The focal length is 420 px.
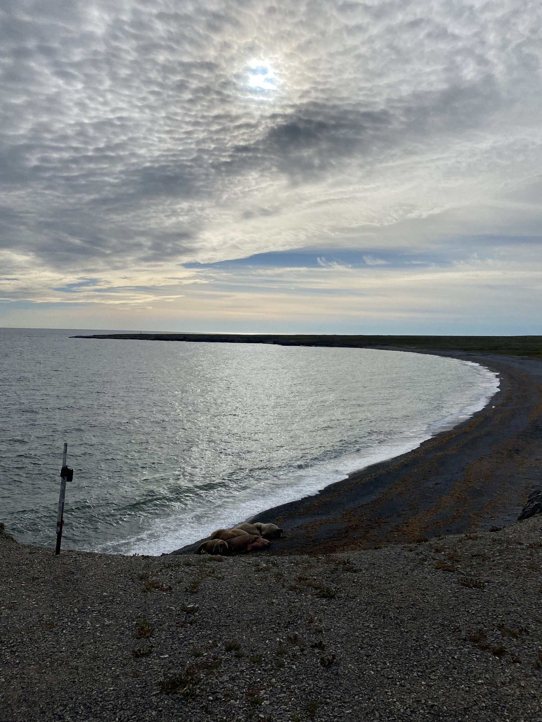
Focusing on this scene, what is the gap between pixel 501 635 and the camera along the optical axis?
35.4 feet

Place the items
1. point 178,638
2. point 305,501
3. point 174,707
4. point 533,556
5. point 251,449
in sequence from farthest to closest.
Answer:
point 251,449
point 305,501
point 533,556
point 178,638
point 174,707

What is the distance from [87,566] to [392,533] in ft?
44.9

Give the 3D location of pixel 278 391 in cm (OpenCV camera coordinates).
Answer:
(141, 573, 7794)

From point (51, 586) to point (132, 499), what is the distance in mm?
12343

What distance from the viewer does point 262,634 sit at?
11250 mm

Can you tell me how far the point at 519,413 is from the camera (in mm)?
46125

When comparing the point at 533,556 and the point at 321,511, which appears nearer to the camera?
the point at 533,556

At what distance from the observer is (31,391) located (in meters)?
68.9

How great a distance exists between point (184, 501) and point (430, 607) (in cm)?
1740

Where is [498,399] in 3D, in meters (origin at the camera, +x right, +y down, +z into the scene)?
(30.82, 5.16, 56.56)

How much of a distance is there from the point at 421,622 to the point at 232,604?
5491 mm

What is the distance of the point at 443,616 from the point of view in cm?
1180

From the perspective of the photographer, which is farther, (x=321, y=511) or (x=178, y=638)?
(x=321, y=511)

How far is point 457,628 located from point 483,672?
1.61 metres

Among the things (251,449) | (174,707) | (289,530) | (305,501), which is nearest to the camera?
(174,707)

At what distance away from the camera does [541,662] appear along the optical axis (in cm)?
982

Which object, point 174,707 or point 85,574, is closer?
point 174,707

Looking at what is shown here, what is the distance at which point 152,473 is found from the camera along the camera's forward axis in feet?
101

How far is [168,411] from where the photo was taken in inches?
2186

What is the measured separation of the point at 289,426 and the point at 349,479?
18605 mm

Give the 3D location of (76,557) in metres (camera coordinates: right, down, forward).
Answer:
(-7.65, 7.77, 16.45)

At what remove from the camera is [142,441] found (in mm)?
39500
